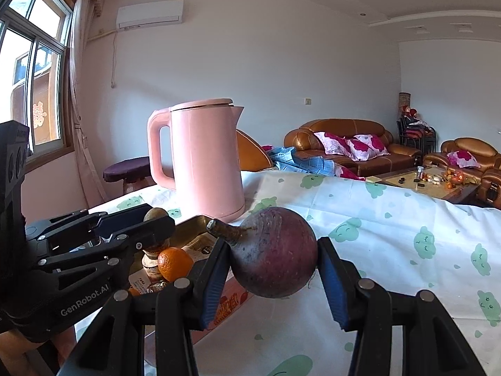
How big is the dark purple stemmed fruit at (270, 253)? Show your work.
Real size ≈ 4.4 cm
Edge pixels: (230, 262), (316, 243)
Size in pixels = sqrt((316 - 230)^2 + (262 - 243)^2) = 88 px
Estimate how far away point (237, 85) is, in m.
2.392
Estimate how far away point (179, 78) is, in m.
2.065
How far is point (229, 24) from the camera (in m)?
2.081
